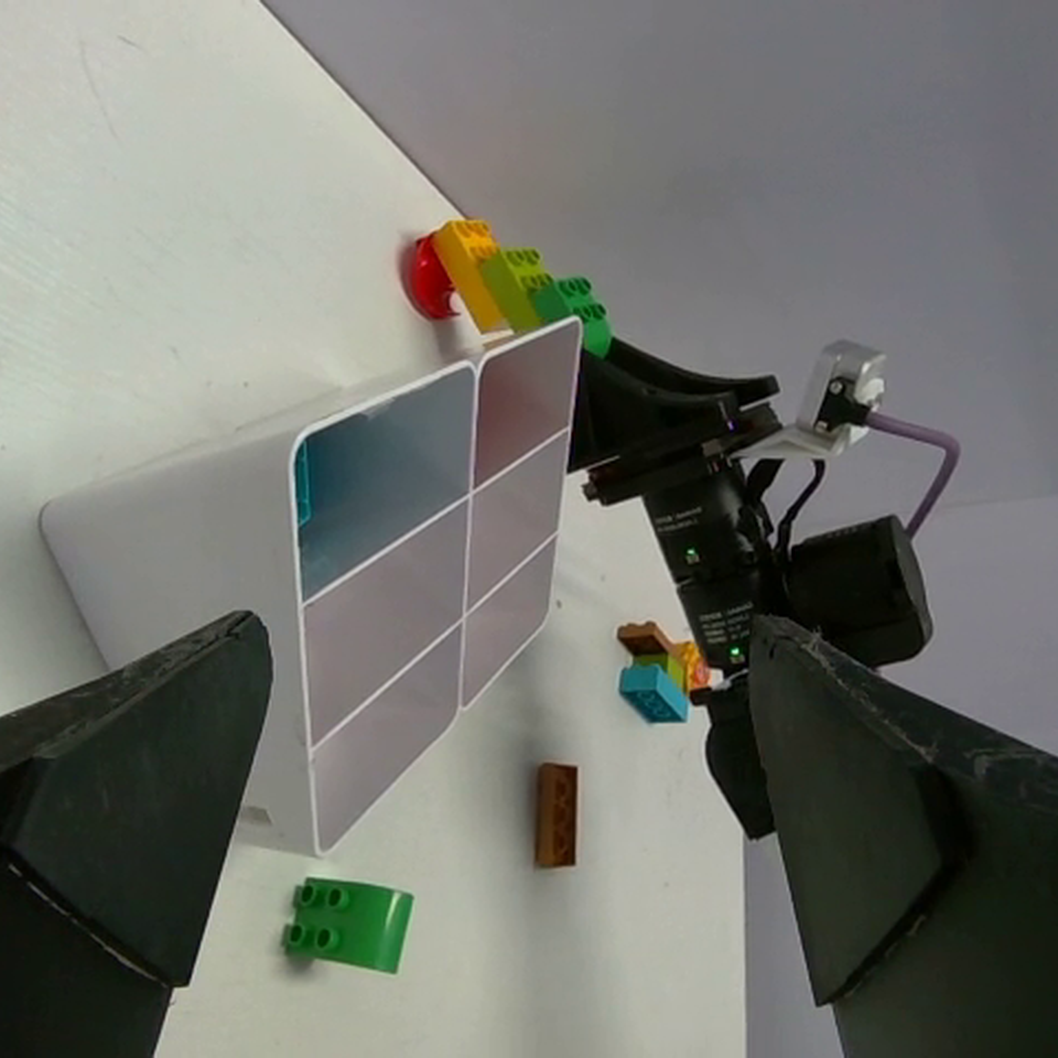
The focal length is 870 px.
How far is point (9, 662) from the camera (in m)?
0.29
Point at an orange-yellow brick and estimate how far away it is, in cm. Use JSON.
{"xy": [468, 243], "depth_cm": 49.2}
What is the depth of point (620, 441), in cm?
45.4
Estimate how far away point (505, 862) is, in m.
0.52
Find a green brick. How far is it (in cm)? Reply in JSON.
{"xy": [512, 274], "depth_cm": 47.8}
